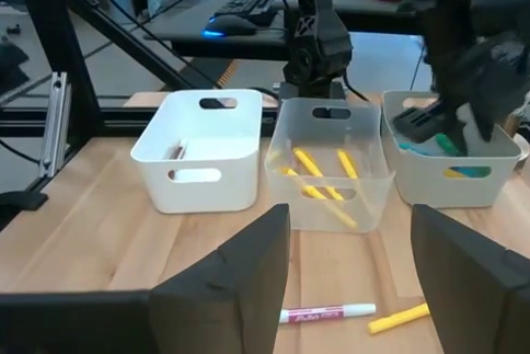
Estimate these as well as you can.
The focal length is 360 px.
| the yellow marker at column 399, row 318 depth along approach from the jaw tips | 14.7 cm. |
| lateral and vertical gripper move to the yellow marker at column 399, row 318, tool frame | 5.9 cm to the right; 18.5 cm down. |
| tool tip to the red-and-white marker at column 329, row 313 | 23.8 cm. |
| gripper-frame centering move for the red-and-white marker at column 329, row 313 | 0.3 cm to the left; 18.4 cm down. |
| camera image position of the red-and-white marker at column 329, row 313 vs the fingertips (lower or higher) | Lower. |
